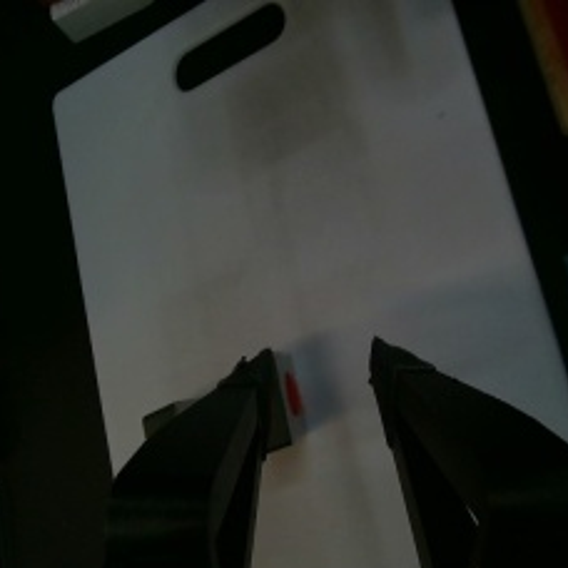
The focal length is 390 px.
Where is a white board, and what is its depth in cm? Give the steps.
Location: (307, 225)
Opposite edges: (100, 385), (526, 254)
Size in pixels = √((526 − 100)² + (385 − 254)²) = 446 px
Actual size ≈ 26.3 cm
Distance from the camera = focal length × actual size / size in pixels = 390 × 26.3 / 446 = 23.0 cm
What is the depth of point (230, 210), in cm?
24.3
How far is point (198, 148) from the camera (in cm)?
25.2
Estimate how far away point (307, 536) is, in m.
0.22
